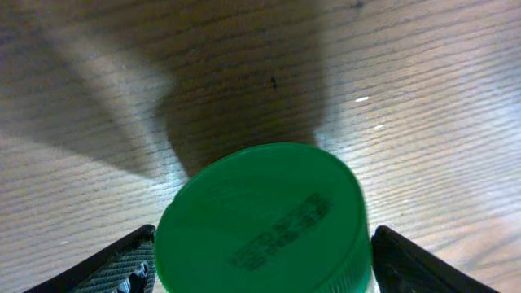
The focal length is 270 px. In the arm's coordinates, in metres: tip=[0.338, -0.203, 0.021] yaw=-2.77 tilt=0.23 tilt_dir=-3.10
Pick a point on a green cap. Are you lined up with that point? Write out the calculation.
Green cap: at (260, 212)
Going straight down, the gripper lands at: (246, 186)
Offset right in the picture ≈ -0.001 m
Offset up in the picture ≈ 0.020 m (measured in the arm's xy plane; from this camera angle, the point appears below the landing spot)
Picture right, in the arm's axes = (cos(yaw), sin(yaw)) = (cos(-2.77), sin(-2.77)) = (-0.932, -0.363)
Picture up, in the arm's axes = (-sin(yaw), cos(yaw)) = (0.363, -0.932)
Move = offset right · picture right + offset up · picture up = -0.001 · (-0.932, -0.363) + 0.020 · (0.363, -0.932) = (0.008, -0.018) m
Target = tip + move = (0.338, -0.203) + (0.008, -0.018) = (0.346, -0.221) m
Distance to move = √(0.008² + (-0.018)²) = 0.01970 m
Lined up (within 0.02 m)? 0.01970 < 0.02, so yes
